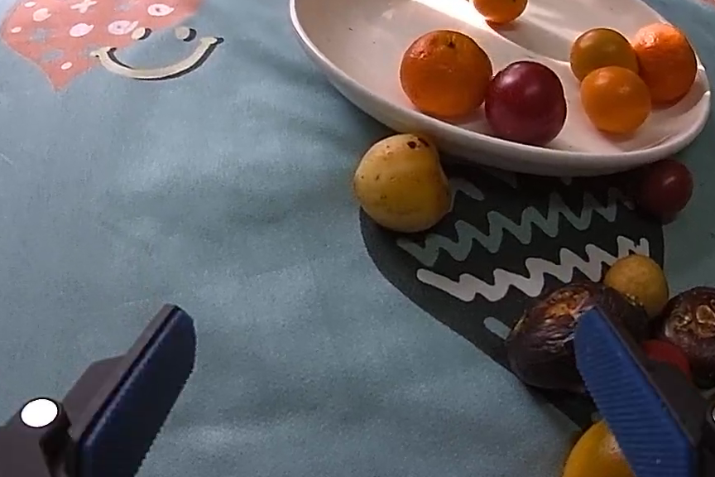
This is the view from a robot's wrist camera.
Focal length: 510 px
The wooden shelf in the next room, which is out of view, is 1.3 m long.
**Question:** Does the yellow pear seen at (402, 183) stretch wider than 2.5 inches? Answer yes or no.
**Answer:** no

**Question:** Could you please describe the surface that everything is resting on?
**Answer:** It is a blue-grey cloth with printed designs, including a smile and zigzag lines.

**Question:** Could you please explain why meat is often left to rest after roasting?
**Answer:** Resting helps the meat keep its juices when it is cut.

**Question:** distance from camera to the white plate seen at (326, 24)?
**Answer:** The depth at the white plate seen at (326, 24) is 11.4 inches.

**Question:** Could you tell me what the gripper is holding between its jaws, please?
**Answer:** Nothing; its jaws are open.

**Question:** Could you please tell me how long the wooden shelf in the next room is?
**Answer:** 1.3 m

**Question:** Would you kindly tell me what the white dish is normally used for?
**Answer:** It is normally used for holding or serving food.

**Question:** Checking: how far is the white plate seen at (326, 24) from the blue printed cloth seen at (53, 181)?
**Answer:** From the white plate seen at (326, 24) to the blue printed cloth seen at (53, 181) it is 6.9 inches.

